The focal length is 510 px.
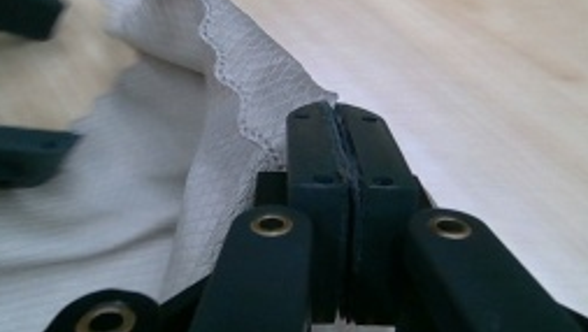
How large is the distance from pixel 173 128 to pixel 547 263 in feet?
0.444

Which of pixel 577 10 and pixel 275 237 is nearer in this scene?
pixel 275 237

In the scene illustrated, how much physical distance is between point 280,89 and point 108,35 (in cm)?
11.2

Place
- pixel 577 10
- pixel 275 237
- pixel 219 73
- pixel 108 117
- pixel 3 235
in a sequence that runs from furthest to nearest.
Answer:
pixel 577 10 > pixel 108 117 > pixel 3 235 > pixel 219 73 > pixel 275 237

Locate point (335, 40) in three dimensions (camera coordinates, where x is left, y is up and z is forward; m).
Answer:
(-0.017, 0.051, 0.203)

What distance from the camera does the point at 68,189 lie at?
175mm

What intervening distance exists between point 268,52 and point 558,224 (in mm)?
116

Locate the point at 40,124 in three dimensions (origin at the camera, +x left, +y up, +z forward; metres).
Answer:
(0.094, 0.016, 0.186)

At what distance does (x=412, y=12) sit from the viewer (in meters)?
0.210

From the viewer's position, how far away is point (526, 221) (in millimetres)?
172

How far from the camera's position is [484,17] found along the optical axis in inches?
8.23

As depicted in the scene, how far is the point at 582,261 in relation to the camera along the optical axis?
0.167 meters

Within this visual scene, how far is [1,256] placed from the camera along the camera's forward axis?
160 millimetres

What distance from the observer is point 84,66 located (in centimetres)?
19.7

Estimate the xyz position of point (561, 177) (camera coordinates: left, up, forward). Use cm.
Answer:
(-9.4, -0.4, 17.9)

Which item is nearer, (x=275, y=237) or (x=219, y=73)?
(x=275, y=237)

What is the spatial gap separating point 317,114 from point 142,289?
92mm

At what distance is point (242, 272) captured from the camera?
62mm

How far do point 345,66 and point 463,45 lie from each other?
5.0cm

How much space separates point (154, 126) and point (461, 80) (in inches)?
4.67

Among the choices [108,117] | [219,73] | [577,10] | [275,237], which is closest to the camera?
[275,237]

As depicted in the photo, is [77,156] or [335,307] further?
[77,156]

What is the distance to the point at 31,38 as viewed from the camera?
19.9 centimetres
